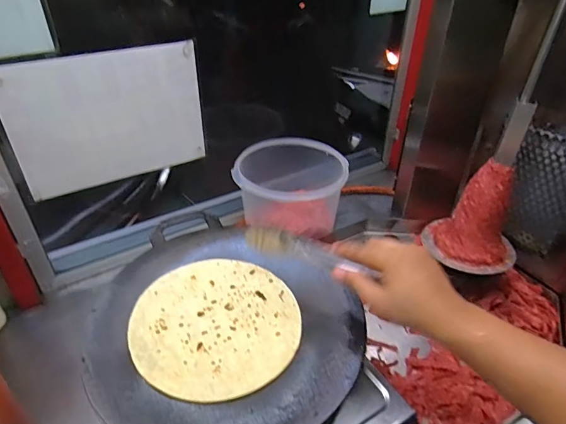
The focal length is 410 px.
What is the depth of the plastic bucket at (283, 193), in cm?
83.2
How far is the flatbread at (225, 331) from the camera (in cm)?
52.3
